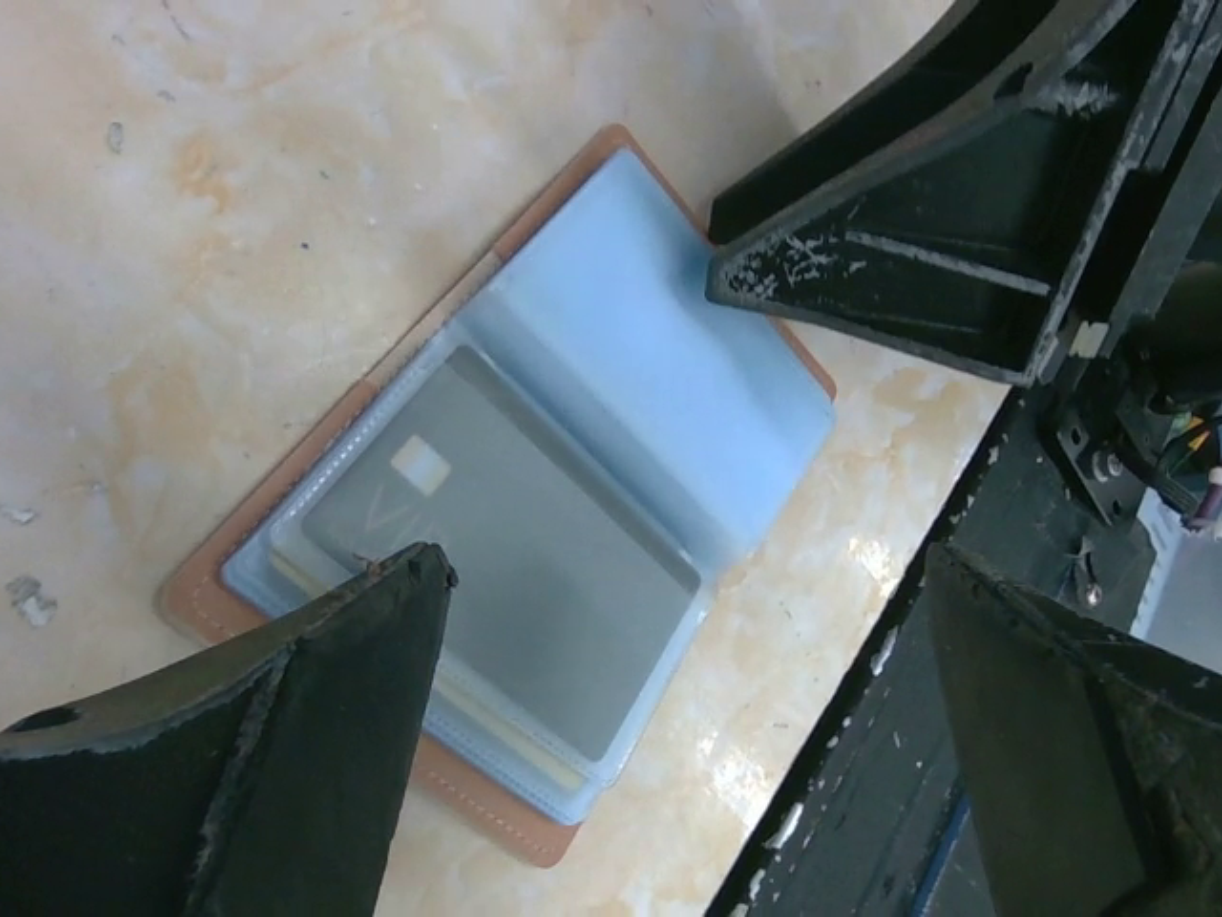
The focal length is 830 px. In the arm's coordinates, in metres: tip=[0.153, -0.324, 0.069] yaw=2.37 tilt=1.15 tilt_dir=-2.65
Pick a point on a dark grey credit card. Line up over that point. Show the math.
Dark grey credit card: pixel (512, 554)
Spot straight below the gripper: (566, 575)
Gap right in the image ≈ -0.013 m
Gap up in the image ≈ 0.004 m
Image right, in the arm's axes = (cos(yaw), sin(yaw)) = (cos(2.37), sin(2.37)) = (-0.717, 0.697)
Image up, in the arm's axes = (-sin(yaw), cos(yaw)) = (-0.697, -0.717)
Move = gap right · image right + gap up · image up = -0.013 · (-0.717, 0.697) + 0.004 · (-0.697, -0.717) = (0.007, -0.012) m
Goal = tip + move = (0.153, -0.324) + (0.007, -0.012) = (0.160, -0.336) m
Length of the move = √(0.007² + (-0.012)²) = 0.014 m
Lined up before moving (within 0.02 m)? 0.014 < 0.02, so yes
